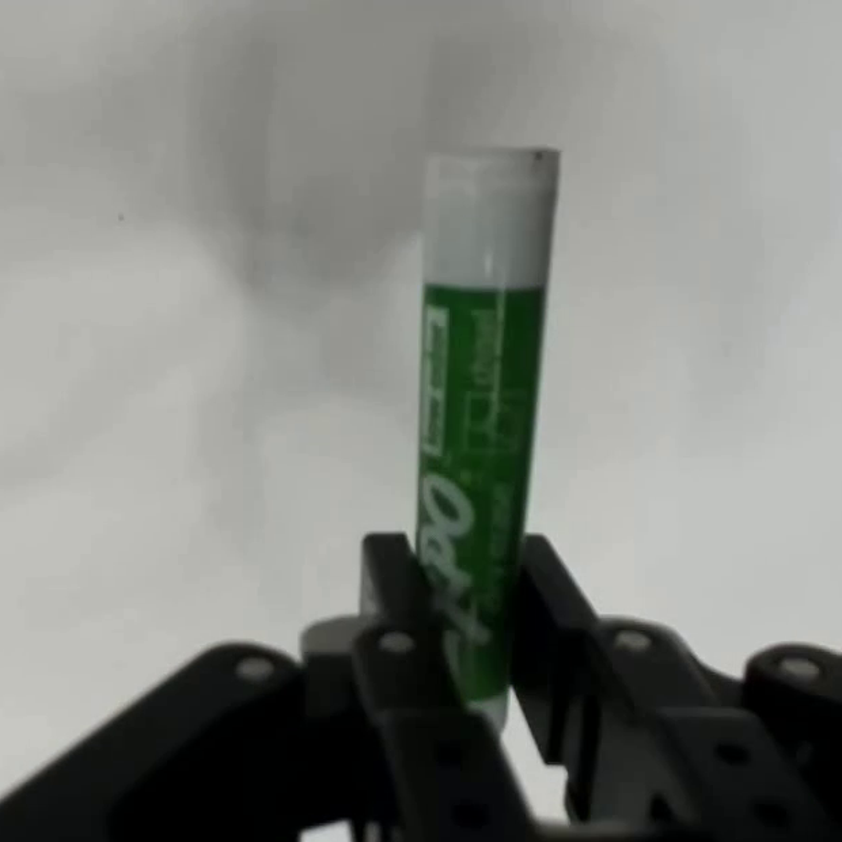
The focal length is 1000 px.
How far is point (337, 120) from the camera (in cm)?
24.8
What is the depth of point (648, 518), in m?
0.294
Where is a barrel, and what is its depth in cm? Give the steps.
Location: (484, 408)
Edge pixels: (418, 432), (533, 442)
Apparent span = sqrt((533 - 418)^2 + (442 - 432)^2) = 115 px
Real span: about 1.8 cm
Distance = focal length * real span / apparent span = 1000 * 1.8 / 115 = 15.7 cm
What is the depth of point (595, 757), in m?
0.127
